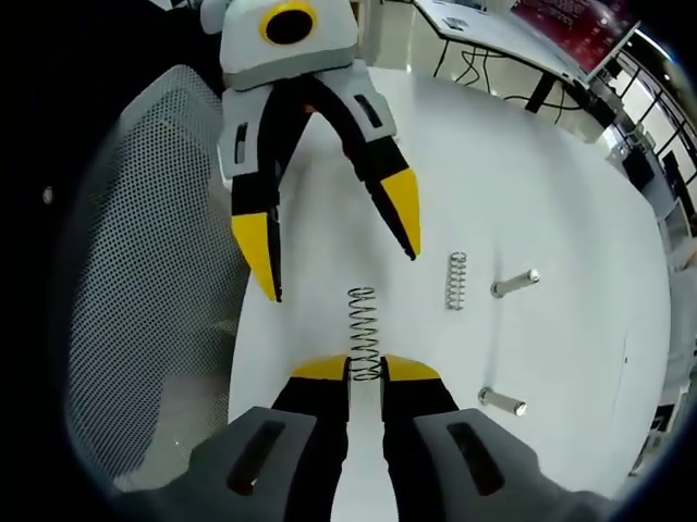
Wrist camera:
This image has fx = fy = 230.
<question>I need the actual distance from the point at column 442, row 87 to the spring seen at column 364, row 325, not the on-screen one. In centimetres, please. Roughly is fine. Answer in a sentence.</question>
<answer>From the point at column 442, row 87 to the spring seen at column 364, row 325 it is 40 centimetres.</answer>
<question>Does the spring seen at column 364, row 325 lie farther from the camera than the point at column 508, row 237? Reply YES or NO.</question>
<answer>NO</answer>
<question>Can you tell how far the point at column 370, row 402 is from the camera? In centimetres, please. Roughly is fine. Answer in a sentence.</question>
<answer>Along the camera's viewing axis, the point at column 370, row 402 is 16 centimetres out.</answer>
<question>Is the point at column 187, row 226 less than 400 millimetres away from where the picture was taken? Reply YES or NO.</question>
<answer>YES</answer>
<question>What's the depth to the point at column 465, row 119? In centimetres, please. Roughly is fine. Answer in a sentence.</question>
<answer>The point at column 465, row 119 sits 28 centimetres from the camera.</answer>
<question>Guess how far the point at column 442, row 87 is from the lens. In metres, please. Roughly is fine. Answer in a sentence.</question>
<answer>In camera coordinates, the point at column 442, row 87 has a depth of 0.31 metres.</answer>
